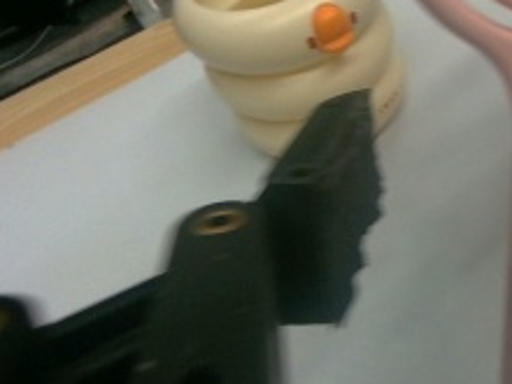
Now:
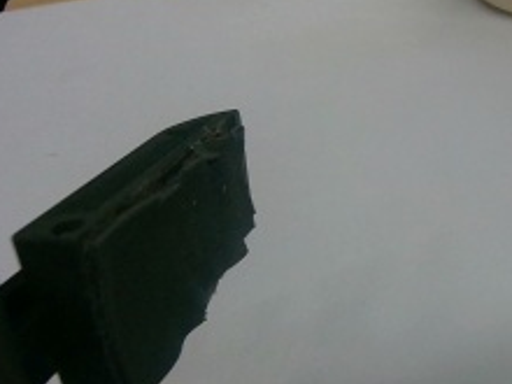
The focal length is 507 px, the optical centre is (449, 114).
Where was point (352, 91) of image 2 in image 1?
hidden
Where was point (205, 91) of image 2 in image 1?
out of view
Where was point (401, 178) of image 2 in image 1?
out of view
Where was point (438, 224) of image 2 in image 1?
out of view
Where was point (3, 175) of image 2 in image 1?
out of view
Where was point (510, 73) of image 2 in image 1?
hidden
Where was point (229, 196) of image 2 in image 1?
on the gripper
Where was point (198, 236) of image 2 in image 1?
on the gripper
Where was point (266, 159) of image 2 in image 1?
out of view
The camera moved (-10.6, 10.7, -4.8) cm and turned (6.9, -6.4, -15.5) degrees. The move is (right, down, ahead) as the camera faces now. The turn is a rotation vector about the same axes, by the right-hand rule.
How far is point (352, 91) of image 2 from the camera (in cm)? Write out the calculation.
In image 1: hidden, so can't triangulate
Estimated depth ≈ 27.5 cm
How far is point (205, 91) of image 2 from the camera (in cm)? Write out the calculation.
In image 1: out of view, so can't triangulate
Estimated depth ≈ 27.5 cm
